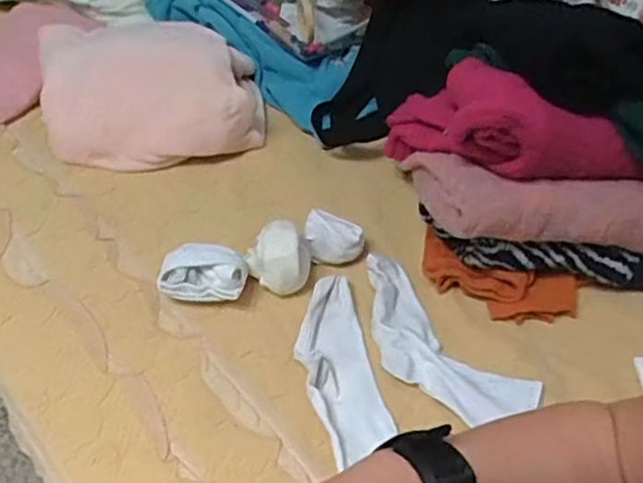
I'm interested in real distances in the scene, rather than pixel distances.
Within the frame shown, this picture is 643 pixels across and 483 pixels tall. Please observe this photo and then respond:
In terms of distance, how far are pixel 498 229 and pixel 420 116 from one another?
19.0 cm

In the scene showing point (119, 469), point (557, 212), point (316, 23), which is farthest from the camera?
point (316, 23)

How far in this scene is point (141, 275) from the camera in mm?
751

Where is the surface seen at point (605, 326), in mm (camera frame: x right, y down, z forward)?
(324, 97, 720)

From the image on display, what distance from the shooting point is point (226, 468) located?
594 mm

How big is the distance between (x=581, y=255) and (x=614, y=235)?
0.044 metres

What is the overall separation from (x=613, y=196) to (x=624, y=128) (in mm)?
75

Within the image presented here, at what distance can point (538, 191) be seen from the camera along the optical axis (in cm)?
65.5

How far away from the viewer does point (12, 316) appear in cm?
71.3

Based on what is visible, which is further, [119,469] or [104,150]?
[104,150]

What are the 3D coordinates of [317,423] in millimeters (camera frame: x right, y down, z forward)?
(-4, 176, 616)

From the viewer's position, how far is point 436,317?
28.54 inches

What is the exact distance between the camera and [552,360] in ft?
2.260

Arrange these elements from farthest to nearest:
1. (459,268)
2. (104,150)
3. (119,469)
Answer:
(104,150) → (459,268) → (119,469)

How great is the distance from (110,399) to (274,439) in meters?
0.170

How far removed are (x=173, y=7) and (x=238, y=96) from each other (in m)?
0.294

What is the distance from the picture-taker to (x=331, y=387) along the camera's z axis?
643mm

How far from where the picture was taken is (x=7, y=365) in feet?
2.225

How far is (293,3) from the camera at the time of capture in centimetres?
98.3

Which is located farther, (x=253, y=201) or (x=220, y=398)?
(x=253, y=201)

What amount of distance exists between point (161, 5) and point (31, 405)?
71.3 centimetres

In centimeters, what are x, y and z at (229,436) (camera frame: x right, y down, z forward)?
(-8.8, 18.8, 61.6)

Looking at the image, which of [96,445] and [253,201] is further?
[253,201]
